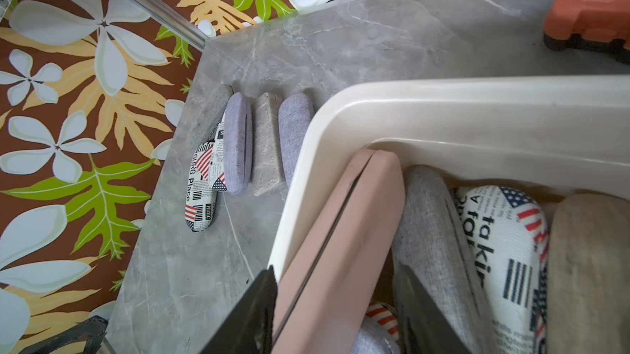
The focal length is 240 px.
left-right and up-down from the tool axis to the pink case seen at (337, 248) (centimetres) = 0.6 to the right and 3.1 down
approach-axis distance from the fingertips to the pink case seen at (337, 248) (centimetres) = 4.4
